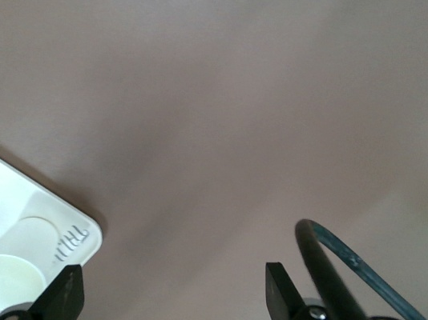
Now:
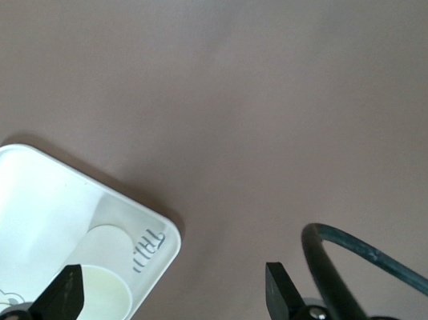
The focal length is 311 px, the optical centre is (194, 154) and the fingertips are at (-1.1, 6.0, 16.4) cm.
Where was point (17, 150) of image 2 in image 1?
out of view
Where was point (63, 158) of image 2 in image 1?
[1, 154]
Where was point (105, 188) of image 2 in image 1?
[38, 186]
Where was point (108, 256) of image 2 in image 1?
[33, 244]
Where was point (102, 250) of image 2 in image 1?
[28, 238]
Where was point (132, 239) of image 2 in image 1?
[58, 232]
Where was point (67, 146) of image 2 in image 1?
[6, 145]
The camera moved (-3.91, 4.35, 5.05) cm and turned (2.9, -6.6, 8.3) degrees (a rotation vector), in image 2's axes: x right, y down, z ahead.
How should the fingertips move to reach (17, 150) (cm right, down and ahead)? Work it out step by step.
In image 1: out of view, so can't triangulate
Depth by eye ~ 31.1 cm
Right of the camera ~ -17.9 cm
Down from the camera ~ -0.5 cm
Offset = (right, down, depth) - fingertips = (-17.9, -0.5, 31.1) - (-1.1, 6.0, 16.4) = (-16.8, -6.5, 14.7) cm
Would closing now pinch that exact spot? no
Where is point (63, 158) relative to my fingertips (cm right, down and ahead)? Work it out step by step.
In image 1: (1, 154)
Lens distortion: small
Without the rotation = (1, 154) rotated by (-2.9, 6.6, -8.3) degrees = (50, 193)
Shift in y = 193 - 158 = 35 px
Pixels from centre = 193 - 154 = 39 px
Depth = (focal length * move down - pixels from centre * move ahead) / shift = (311 * 4.35 - 39 * 5.05) / 35 = (1352.85 - 196.95) / 35 = 1155.9 / 35 = 33.0 cm
Right of the camera = (x - centre x) * depth / focal length = (63 - 194) * 33.0 / 311 = -13.9 cm
Down from the camera = (y - centre y) * depth / focal length = (158 - 154) * 33.0 / 311 = 0.4 cm
Offset = (right, down, depth) - fingertips = (-13.9, 0.4, 33.0) - (-1.1, 6.0, 16.4) = (-12.8, -5.6, 16.6) cm
Would closing now pinch that exact spot? no
